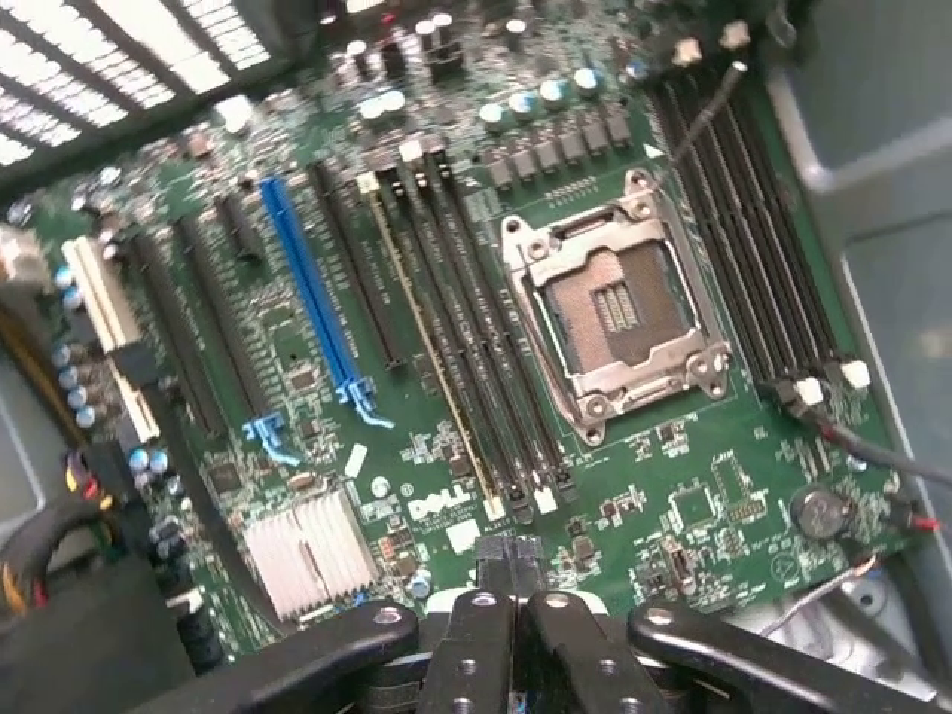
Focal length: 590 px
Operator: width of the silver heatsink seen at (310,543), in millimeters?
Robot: 45 millimeters
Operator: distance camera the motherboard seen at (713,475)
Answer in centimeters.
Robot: 25.2 centimeters
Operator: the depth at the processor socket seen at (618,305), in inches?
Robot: 9.8 inches
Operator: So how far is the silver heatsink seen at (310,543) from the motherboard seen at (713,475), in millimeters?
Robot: 174 millimeters
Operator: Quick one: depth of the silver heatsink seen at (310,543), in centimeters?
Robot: 24.3 centimeters
